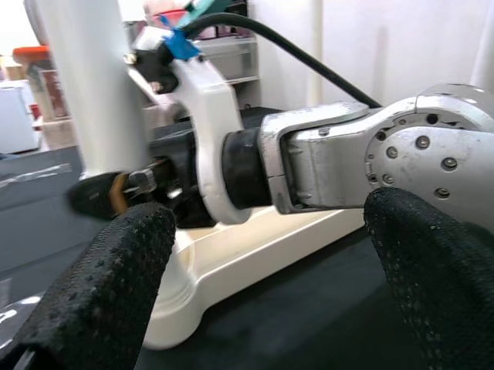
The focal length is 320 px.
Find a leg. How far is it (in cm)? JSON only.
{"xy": [84, 78], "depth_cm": 18.7}
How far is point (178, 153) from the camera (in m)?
0.19
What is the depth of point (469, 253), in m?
0.07
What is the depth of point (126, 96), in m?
0.19
